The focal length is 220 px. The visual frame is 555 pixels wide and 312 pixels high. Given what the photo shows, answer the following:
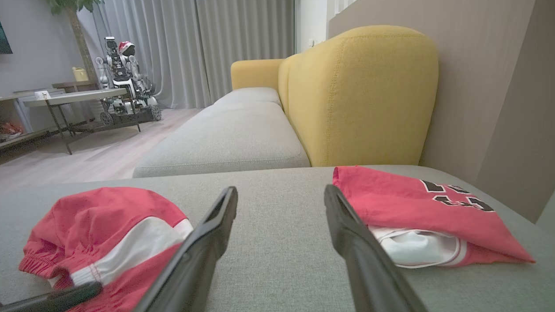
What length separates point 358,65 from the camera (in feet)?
1.770

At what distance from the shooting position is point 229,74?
3707mm

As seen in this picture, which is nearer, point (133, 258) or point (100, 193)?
point (133, 258)

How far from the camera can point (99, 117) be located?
8.846 ft

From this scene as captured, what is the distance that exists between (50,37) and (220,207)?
3915mm

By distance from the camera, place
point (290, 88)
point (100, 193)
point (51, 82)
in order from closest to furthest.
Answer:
point (100, 193) < point (290, 88) < point (51, 82)

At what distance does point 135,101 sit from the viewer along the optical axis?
8.996 ft

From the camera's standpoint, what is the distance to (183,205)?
351 mm

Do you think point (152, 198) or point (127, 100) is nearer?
point (152, 198)

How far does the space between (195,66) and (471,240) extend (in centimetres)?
403.8

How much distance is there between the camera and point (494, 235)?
9.16 inches

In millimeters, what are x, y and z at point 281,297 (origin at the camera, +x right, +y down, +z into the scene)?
(4, 140, 204)

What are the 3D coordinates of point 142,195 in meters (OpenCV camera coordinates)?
(-0.154, 0.045, 0.243)

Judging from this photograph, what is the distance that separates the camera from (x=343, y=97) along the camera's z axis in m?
0.565

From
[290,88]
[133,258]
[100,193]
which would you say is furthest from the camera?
[290,88]

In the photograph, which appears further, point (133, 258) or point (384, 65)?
point (384, 65)

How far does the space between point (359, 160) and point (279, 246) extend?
0.433 m

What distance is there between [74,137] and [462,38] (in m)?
3.164

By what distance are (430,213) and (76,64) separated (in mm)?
4084

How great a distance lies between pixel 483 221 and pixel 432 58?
17.59 inches

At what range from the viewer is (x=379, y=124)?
1.897 feet

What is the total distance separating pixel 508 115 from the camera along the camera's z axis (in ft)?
1.396

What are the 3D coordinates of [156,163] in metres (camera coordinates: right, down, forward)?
(-0.366, 0.023, 0.655)
